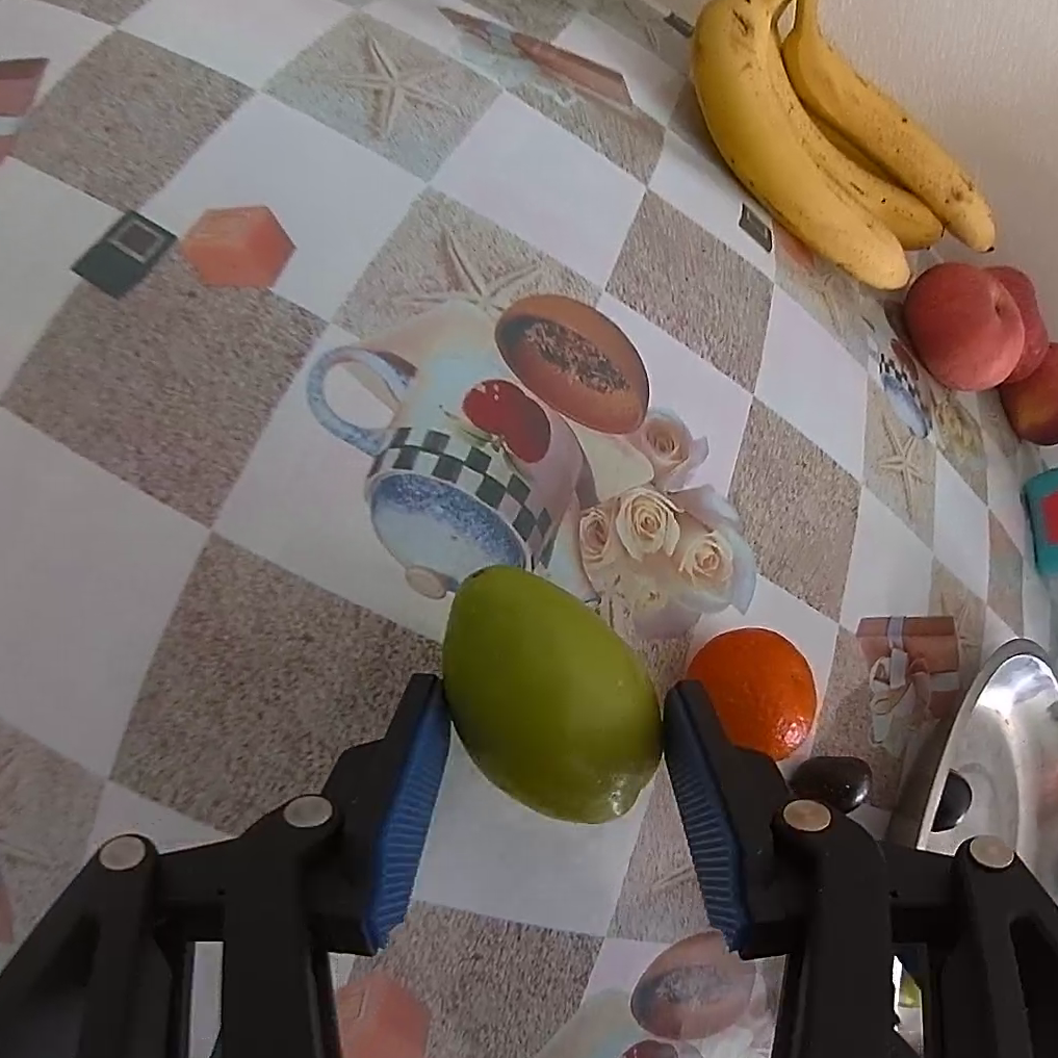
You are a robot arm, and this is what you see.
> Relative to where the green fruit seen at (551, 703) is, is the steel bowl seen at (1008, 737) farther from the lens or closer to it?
Farther.
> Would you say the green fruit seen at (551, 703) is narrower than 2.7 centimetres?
Nope.
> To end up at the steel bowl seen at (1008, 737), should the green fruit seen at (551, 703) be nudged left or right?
Right.
